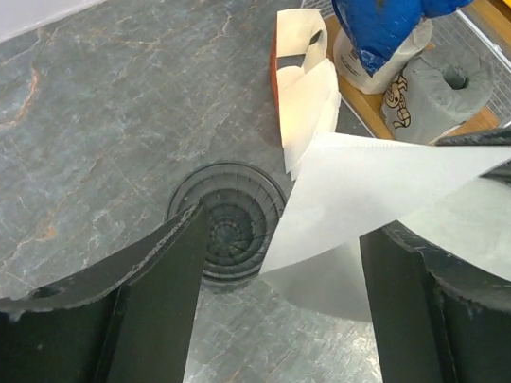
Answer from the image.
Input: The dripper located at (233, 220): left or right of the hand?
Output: left
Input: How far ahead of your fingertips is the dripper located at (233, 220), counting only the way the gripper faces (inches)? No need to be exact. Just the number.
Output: 5
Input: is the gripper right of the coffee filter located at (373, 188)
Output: no
